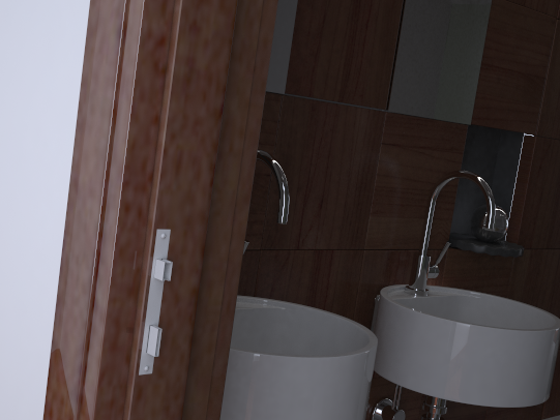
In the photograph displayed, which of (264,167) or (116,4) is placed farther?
(264,167)

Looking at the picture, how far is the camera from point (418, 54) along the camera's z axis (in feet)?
6.84

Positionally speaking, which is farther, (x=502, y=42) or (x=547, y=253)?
(x=547, y=253)

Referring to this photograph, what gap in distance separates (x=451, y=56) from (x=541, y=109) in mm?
447

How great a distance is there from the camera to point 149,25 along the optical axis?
0.80 m

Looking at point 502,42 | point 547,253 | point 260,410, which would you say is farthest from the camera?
point 547,253

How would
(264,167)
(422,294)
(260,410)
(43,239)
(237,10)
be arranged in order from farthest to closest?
1. (422,294)
2. (264,167)
3. (260,410)
4. (43,239)
5. (237,10)

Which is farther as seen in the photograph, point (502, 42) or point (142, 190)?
point (502, 42)

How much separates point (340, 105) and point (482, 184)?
374 millimetres

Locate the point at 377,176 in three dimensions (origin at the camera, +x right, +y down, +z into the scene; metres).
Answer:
(0.22, -0.08, 2.07)

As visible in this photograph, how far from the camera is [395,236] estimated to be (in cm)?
216

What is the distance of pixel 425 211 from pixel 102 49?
1.42 metres

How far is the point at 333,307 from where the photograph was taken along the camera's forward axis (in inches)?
80.9

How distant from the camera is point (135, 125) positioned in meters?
0.81

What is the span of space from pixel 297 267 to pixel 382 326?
0.23 meters

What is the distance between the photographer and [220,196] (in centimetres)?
91

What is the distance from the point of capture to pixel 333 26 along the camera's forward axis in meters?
1.90

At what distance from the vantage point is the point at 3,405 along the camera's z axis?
1066 millimetres

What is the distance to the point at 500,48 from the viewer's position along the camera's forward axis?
2.30 m

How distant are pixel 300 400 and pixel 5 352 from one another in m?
0.53

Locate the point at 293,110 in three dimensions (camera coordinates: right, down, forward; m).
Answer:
(0.03, -0.20, 1.87)

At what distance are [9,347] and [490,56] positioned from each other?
1572 mm

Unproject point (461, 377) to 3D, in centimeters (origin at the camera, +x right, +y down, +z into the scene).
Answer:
(37, 34, 187)
